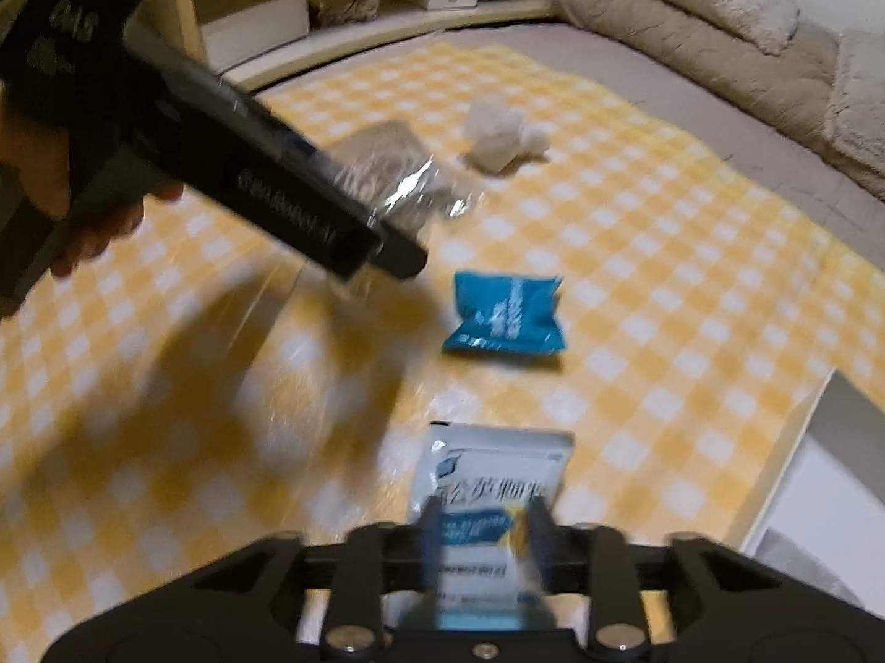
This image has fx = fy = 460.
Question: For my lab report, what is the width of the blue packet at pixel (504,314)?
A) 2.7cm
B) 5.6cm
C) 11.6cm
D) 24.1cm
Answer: B)

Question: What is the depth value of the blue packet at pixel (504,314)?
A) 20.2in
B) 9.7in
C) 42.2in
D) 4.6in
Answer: B)

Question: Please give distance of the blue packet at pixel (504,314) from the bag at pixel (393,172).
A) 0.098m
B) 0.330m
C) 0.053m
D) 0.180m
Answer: A)

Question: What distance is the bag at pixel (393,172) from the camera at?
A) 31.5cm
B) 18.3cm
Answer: B)

